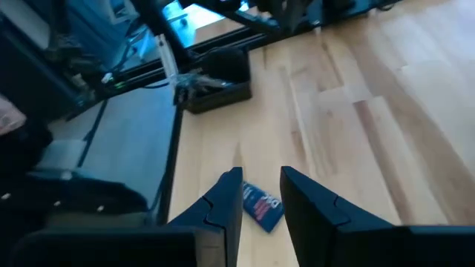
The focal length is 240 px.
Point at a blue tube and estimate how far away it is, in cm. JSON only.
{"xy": [263, 206], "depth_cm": 32.4}
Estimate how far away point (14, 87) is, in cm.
209.2
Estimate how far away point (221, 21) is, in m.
0.654
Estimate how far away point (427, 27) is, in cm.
41.1
